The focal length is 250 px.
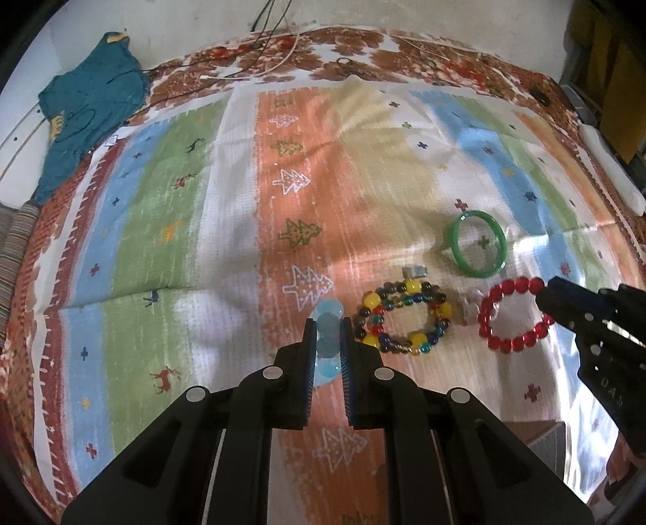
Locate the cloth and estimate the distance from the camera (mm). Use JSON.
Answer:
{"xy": [226, 226], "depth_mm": 238}

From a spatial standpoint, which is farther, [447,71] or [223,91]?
[447,71]

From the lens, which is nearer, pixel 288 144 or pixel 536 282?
pixel 536 282

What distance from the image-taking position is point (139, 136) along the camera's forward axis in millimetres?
342

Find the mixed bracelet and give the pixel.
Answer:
[403, 317]

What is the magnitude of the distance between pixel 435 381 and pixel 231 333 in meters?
0.174

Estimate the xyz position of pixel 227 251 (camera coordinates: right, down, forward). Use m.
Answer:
(-0.096, -0.014, 0.225)

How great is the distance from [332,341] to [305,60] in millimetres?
645

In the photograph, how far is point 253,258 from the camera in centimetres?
22.1

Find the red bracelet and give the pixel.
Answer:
(511, 313)

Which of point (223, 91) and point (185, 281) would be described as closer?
point (185, 281)

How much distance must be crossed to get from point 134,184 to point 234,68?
0.417 m

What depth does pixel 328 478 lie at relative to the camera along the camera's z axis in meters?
0.135

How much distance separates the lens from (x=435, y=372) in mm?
180

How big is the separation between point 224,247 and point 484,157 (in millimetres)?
391

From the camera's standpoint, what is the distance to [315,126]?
0.319 meters

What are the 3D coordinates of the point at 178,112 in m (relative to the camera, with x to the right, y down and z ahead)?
(-0.306, -0.317, 0.370)

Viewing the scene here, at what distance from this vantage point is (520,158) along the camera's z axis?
32.6 centimetres

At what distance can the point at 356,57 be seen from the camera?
467mm

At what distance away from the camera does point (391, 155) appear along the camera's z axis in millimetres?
292
